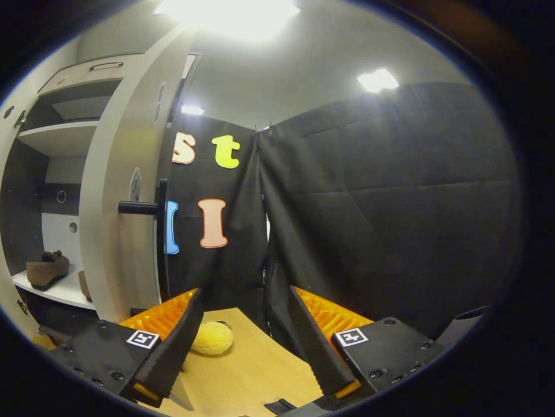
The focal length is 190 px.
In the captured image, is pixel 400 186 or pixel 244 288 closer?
pixel 400 186

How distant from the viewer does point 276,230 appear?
3.411ft

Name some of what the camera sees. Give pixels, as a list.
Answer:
- dark bar handle (161, 232)

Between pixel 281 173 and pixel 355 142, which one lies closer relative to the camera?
pixel 355 142

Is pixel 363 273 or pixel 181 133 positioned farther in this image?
pixel 181 133

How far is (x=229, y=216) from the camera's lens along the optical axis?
1.108 metres

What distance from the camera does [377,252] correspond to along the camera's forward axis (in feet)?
2.049

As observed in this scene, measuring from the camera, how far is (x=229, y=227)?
3.583 feet

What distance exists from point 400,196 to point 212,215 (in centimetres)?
95.8

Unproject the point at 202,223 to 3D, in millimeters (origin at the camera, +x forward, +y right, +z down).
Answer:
(982, -422, 95)

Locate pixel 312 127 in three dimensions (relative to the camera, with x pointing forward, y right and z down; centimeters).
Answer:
(95.7, 21.9, -51.9)

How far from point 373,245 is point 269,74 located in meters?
1.481

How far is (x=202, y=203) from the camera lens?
995mm

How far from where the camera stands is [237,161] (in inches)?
46.49

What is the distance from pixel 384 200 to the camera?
640mm

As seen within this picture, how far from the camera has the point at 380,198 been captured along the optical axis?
65.2 centimetres

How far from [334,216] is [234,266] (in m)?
0.667

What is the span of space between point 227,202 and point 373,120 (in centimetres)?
97.3
